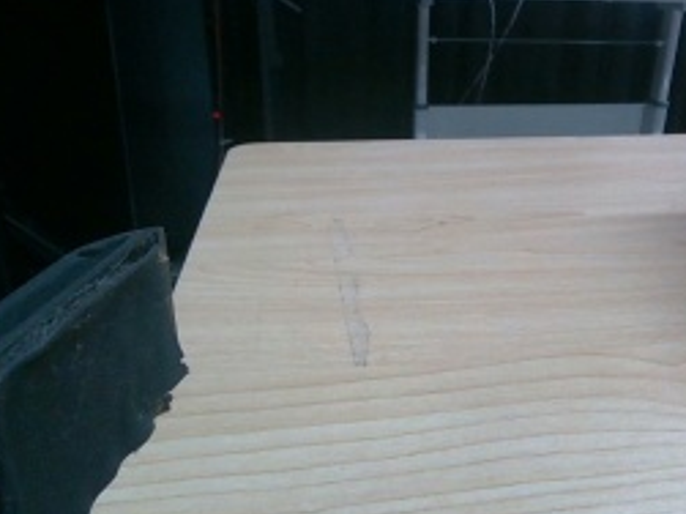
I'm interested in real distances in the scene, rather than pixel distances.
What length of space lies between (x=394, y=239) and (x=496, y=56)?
1.410 meters

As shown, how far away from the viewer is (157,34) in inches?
47.03

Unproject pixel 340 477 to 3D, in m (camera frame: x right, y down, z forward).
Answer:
(0.000, 0.073, 0.202)

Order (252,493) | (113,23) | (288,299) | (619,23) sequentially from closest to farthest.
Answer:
(252,493) < (288,299) < (113,23) < (619,23)

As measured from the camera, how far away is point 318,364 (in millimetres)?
258

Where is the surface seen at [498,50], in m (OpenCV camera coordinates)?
(0.436, -0.578, 1.594)

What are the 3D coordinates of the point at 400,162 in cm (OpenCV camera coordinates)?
(4.9, -7.9, 48.7)

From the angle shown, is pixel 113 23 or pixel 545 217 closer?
pixel 545 217

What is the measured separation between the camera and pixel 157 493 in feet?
0.658

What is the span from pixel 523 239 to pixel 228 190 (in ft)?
0.709

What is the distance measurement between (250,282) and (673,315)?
0.218 meters

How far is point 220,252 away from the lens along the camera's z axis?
356mm

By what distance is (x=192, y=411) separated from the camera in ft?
0.775

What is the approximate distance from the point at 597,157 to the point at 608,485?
14.48 inches

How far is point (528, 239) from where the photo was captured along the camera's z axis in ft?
1.174

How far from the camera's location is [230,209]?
1.353ft

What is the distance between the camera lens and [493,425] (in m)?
0.219

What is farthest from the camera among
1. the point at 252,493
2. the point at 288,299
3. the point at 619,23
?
the point at 619,23

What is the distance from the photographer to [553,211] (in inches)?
15.46

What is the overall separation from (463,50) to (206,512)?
1577 mm

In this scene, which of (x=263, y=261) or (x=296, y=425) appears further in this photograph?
(x=263, y=261)

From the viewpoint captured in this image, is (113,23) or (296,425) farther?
(113,23)

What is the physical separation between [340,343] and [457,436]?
76mm
